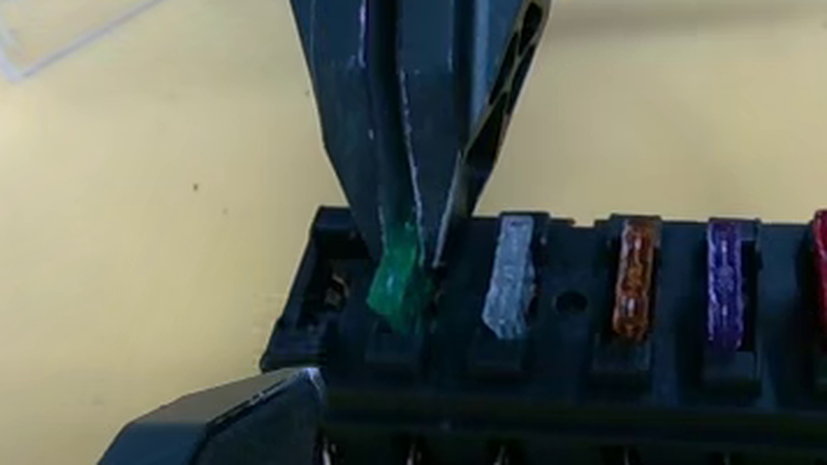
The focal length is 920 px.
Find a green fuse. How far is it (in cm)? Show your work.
Position in the image: (401, 285)
Edges: (389, 324), (416, 233)
Apparent size = sqrt((416 - 389)^2 + (324 - 233)^2) = 95 px
Real size: about 1.4 cm
Depth = focal length * real size / apparent size = 920 * 1.4 / 95 = 13.6 cm
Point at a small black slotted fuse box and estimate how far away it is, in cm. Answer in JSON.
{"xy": [696, 382], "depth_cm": 12.6}
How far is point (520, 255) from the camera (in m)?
0.133
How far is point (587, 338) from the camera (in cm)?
13.2
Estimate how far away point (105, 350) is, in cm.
17.4
